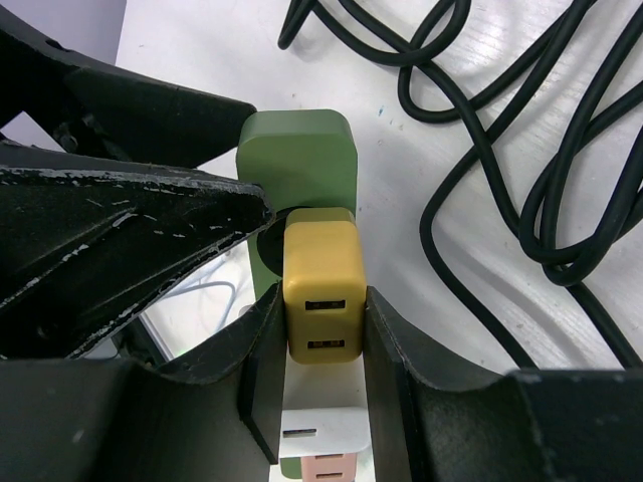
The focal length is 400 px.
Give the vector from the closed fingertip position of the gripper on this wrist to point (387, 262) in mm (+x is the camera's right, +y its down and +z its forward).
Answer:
(39, -8, 107)

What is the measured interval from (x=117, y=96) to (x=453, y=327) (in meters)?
0.20

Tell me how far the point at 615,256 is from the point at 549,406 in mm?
185

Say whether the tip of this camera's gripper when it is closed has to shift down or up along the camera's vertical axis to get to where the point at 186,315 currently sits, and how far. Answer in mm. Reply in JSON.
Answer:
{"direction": "down", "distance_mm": 55}

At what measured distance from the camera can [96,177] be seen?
95 millimetres

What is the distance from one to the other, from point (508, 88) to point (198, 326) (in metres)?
0.35

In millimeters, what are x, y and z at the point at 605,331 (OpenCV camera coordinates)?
(115, 35, 163)

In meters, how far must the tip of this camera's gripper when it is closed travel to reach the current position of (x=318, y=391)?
0.04

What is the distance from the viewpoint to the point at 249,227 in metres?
0.12

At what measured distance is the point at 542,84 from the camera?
190mm

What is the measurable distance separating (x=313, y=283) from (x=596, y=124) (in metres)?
0.15

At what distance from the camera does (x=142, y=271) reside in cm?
11.3

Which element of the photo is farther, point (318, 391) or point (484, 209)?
point (484, 209)

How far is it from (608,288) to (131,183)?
0.20m

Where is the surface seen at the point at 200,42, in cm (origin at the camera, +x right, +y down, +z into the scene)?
(-11.6, -18.4, 35.2)

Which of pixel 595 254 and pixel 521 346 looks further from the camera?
pixel 521 346

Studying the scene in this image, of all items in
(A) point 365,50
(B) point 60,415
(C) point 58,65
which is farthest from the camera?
(A) point 365,50

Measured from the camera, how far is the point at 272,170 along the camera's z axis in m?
0.14

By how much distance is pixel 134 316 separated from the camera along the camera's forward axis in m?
0.12

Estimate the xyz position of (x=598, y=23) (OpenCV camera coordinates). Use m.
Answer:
(0.119, -0.099, 0.173)

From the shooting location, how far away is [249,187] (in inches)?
4.45

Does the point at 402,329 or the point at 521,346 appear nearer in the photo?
the point at 402,329

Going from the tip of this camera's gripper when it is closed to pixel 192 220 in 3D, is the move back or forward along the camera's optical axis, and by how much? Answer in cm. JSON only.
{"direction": "back", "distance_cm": 4.0}

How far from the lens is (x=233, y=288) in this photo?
1.188ft

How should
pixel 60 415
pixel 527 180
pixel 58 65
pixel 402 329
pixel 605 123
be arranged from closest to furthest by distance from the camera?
1. pixel 60 415
2. pixel 402 329
3. pixel 58 65
4. pixel 605 123
5. pixel 527 180

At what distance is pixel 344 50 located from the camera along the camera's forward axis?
10.15 inches

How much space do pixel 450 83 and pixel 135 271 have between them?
0.554 ft
